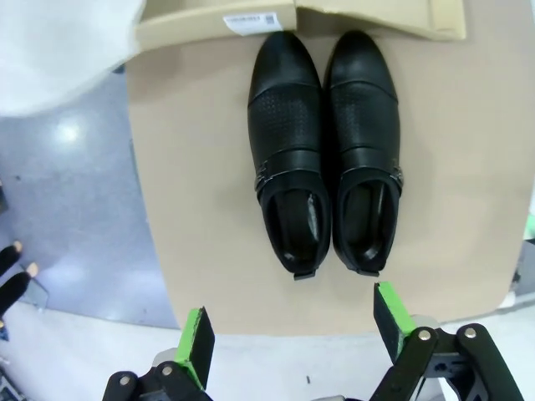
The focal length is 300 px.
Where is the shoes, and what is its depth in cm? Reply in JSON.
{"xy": [292, 125], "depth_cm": 29.7}
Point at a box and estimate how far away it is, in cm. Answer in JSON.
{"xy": [216, 25], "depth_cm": 26.5}
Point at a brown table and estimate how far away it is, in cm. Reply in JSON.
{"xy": [210, 208], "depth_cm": 40.5}
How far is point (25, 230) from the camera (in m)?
1.488
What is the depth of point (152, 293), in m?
1.538
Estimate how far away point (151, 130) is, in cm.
37.1
